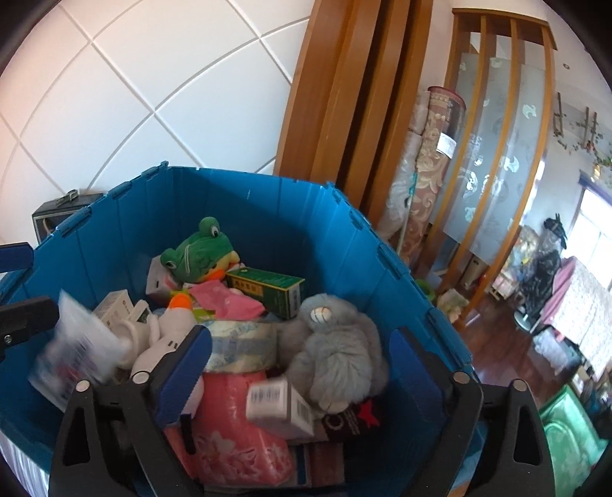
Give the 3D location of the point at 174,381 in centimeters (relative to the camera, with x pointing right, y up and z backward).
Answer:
(-4.6, -4.4, -6.9)

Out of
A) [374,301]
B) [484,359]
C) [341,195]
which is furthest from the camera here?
[484,359]

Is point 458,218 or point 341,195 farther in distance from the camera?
point 458,218

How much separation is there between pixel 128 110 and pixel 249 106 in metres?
0.406

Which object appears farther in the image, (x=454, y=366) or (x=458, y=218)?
(x=458, y=218)

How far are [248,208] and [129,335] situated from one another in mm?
403

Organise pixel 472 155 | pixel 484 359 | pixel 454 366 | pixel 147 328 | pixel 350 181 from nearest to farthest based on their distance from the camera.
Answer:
pixel 454 366
pixel 147 328
pixel 350 181
pixel 472 155
pixel 484 359

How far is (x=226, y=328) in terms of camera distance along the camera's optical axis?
0.567 ft

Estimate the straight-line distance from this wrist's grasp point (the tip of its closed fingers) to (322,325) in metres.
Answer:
0.087

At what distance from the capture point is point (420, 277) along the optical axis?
1.279 m

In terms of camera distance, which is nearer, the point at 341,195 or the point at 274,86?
the point at 341,195

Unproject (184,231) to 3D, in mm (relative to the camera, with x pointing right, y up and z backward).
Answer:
(-287, 70, -528)

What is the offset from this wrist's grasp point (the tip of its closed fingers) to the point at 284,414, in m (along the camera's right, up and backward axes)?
(-0.012, -0.064, -0.001)

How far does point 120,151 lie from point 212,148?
1.060 ft

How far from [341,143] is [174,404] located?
0.794 metres

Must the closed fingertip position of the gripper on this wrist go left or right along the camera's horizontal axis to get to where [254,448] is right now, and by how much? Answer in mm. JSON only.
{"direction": "left", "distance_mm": 36}

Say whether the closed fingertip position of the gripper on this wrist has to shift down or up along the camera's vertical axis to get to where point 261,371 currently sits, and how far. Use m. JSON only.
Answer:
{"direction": "down", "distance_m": 0.058}

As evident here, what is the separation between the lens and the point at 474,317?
1015 millimetres

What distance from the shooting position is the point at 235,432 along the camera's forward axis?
140mm

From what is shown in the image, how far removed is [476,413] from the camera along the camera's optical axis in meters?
0.045

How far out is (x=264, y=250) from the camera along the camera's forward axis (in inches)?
22.83

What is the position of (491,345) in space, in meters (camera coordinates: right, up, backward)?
(1.859, -0.829, -1.636)

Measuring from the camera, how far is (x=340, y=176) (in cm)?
81.0

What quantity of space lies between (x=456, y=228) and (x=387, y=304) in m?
1.156

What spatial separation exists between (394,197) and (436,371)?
96.9 centimetres

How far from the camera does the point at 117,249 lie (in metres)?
0.271

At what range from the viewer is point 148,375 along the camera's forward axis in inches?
2.55
